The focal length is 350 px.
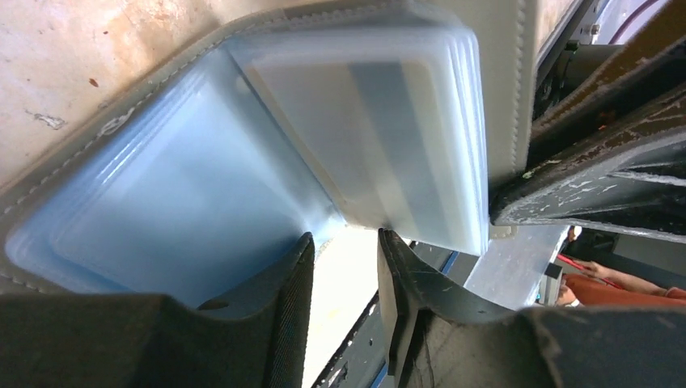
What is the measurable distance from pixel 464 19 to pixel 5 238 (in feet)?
0.376

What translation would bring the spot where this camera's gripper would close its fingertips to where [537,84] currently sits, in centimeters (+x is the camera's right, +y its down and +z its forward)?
(16.5, -11.5, 15.4)

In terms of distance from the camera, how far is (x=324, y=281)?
6.95 inches

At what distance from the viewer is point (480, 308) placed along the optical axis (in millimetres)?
72

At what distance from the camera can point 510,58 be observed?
0.078 metres

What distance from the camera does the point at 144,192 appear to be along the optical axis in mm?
98

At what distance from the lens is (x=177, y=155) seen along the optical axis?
0.332ft

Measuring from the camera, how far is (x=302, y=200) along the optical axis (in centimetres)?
14.6

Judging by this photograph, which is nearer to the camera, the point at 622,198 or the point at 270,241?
the point at 622,198

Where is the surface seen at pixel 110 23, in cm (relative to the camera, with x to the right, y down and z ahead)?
(-5.7, -4.1, 8.2)

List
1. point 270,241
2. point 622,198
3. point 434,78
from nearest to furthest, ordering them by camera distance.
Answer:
point 434,78, point 622,198, point 270,241

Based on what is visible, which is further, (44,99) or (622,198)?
(622,198)

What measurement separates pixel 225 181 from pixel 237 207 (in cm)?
1.1

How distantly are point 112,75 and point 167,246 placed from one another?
51 mm

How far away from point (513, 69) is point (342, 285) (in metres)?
0.142

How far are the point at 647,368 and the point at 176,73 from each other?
0.363 feet

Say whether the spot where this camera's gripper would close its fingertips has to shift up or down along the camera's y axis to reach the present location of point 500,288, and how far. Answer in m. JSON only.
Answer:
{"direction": "down", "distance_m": 0.104}

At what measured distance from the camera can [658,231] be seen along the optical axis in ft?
0.388

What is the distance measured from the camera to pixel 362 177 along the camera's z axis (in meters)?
0.122

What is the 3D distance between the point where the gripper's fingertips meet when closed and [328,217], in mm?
19

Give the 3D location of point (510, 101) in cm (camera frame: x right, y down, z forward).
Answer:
(4.0, -2.3, 8.7)

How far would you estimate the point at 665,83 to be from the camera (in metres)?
0.107

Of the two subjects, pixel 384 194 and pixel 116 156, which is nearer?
pixel 116 156

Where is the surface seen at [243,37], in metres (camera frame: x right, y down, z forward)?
(-0.031, -0.046, 0.101)

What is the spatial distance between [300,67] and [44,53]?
56 millimetres

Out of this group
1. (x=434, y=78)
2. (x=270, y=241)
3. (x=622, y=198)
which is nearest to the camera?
(x=434, y=78)

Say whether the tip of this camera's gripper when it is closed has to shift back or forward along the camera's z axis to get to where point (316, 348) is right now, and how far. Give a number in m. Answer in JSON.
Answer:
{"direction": "forward", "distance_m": 0.041}
